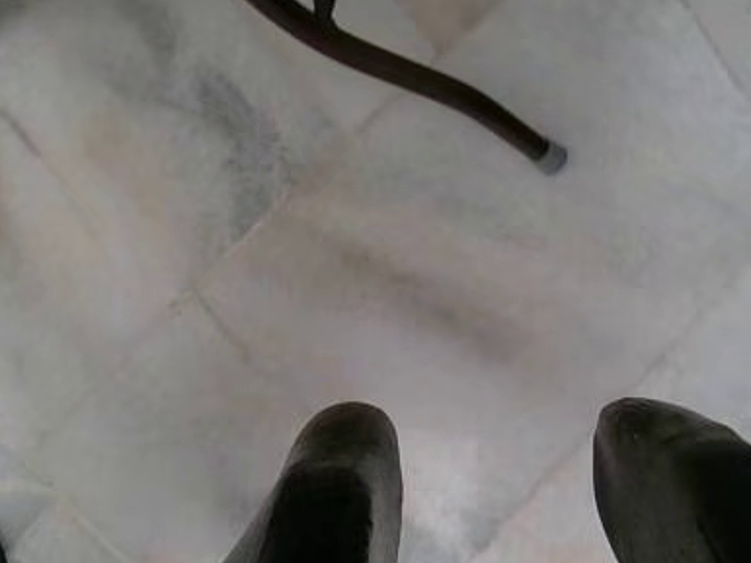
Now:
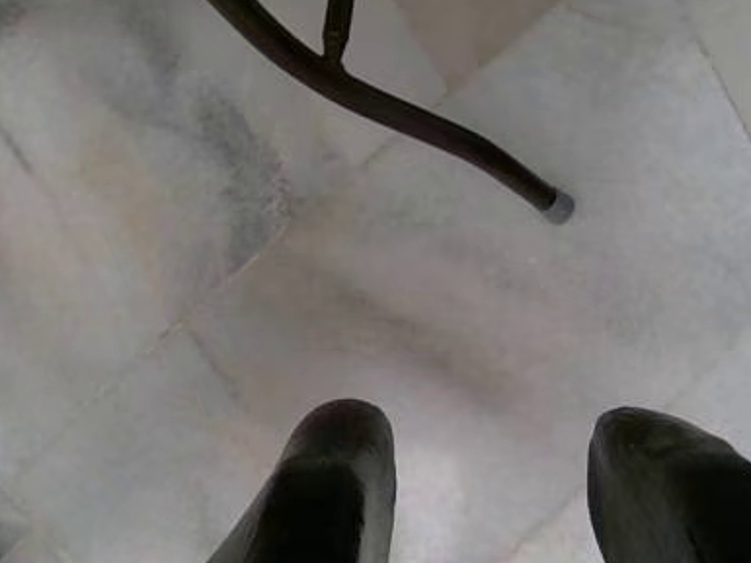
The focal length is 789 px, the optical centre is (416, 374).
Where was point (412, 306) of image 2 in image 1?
[415, 263]
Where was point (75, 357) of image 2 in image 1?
[89, 330]
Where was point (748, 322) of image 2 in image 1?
[746, 260]
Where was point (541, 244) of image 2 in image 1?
[538, 195]
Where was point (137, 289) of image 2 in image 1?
[146, 261]
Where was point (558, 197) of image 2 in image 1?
[551, 148]
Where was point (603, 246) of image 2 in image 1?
[599, 194]
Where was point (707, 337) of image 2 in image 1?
[707, 277]
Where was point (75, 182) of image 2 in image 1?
[81, 162]
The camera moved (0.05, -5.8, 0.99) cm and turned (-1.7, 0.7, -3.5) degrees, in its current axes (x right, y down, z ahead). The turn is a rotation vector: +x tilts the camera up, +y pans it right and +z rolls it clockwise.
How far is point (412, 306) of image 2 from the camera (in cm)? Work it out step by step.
In image 1: (415, 263)
Lens distortion: small
With the camera's turn undone = (415, 263) rotated by (1.7, -0.7, 3.5) degrees = (413, 239)
Shift in y = 239 − 306 = -67 px
Pixels from centre = 239 − 374 = -135 px
Depth = (focal length × move down − pixels from centre × move ahead) / shift = (789 × (-5.8) − (-135) × 0.99) / (-67) = (-4576.2 − (-133.65)) / (-67) = -4442.55 / (-67) = 66.3 cm
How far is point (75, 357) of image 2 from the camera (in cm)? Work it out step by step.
In image 1: (89, 330)
Lens distortion: small
With the camera's turn undone = (89, 330) rotated by (1.7, -0.7, 3.5) degrees = (81, 286)
Shift in y = 286 − 357 = -71 px
Pixels from centre = 286 − 374 = -88 px
Depth = (focal length × move down − pixels from centre × move ahead) / shift = (789 × (-5.8) − (-88) × 0.99) / (-71) = (-4576.2 − (-87.12)) / (-71) = -4489.08 / (-71) = 63.2 cm
